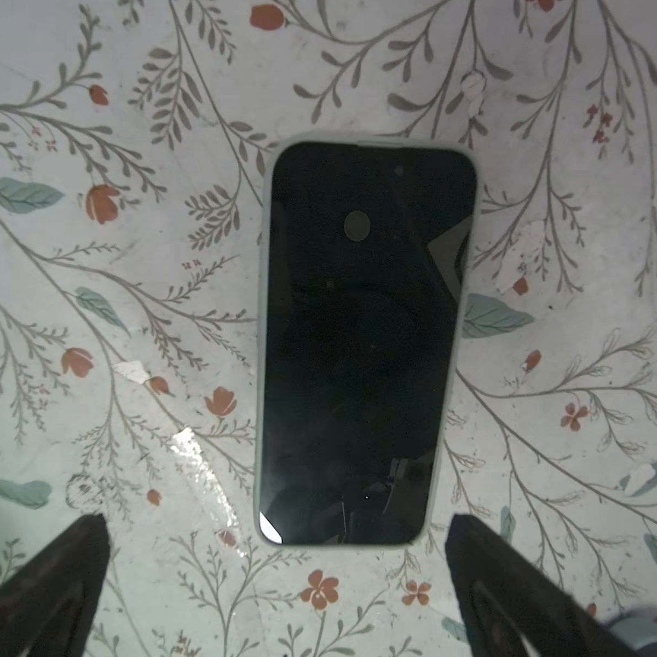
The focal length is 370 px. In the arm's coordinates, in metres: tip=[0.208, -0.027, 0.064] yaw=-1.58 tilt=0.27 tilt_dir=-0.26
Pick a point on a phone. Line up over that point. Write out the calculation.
Phone: at (364, 341)
Where the gripper would land: (275, 427)
Gap right in the image ≈ 0.036 m
Gap up in the image ≈ 0.033 m
Image right, in the arm's axes = (cos(yaw), sin(yaw)) = (cos(-1.58), sin(-1.58)) = (-0.009, -1.000)
Image up, in the arm's axes = (-sin(yaw), cos(yaw)) = (1.000, -0.009)
Move = gap right × image right + gap up × image up = 0.036 × (-0.009, -1.000) + 0.033 × (1.000, -0.009) = (0.033, -0.036) m
New position = tip + move = (0.208, -0.027) + (0.033, -0.036) = (0.241, -0.063) m
Length of the move = √(0.033² + (-0.036)²) = 0.049 m
Already lined up (within 0.02 m)? 0.049 ≥ 0.02, so no
